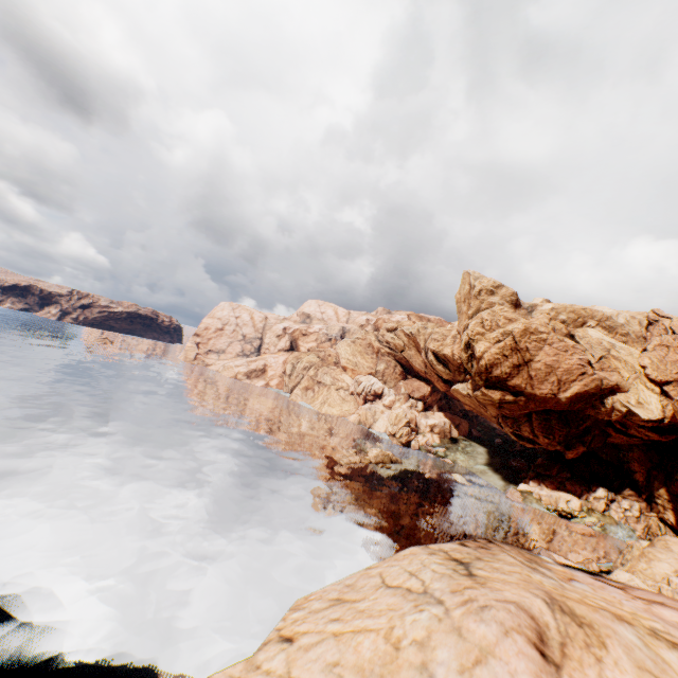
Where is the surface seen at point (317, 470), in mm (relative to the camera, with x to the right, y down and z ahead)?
(-3447, 20936, 53812)

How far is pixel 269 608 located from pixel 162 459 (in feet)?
86.3

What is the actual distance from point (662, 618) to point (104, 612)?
91.4ft

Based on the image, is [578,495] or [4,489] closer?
[4,489]

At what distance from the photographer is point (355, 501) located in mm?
46219

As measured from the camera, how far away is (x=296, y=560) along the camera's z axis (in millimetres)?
30734

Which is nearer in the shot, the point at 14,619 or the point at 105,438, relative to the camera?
the point at 14,619

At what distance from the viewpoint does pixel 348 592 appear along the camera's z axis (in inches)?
281

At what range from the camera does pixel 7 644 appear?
704 inches

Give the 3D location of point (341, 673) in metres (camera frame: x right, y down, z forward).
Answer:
(0.04, 4.90, 4.97)

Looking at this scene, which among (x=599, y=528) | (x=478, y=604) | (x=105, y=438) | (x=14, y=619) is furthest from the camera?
(x=599, y=528)

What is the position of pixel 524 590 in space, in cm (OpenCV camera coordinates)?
(339, 459, 619)

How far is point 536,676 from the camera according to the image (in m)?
4.61

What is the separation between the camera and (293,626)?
624cm

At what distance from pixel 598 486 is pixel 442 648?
81627 mm

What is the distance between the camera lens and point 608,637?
559 cm

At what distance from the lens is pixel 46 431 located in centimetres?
4278

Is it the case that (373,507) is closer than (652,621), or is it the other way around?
(652,621)

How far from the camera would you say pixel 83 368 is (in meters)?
79.1

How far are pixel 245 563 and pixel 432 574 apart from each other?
2777 cm

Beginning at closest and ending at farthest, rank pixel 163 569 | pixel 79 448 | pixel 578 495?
1. pixel 163 569
2. pixel 79 448
3. pixel 578 495

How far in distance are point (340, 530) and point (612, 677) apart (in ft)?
122

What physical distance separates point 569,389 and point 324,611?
62184mm
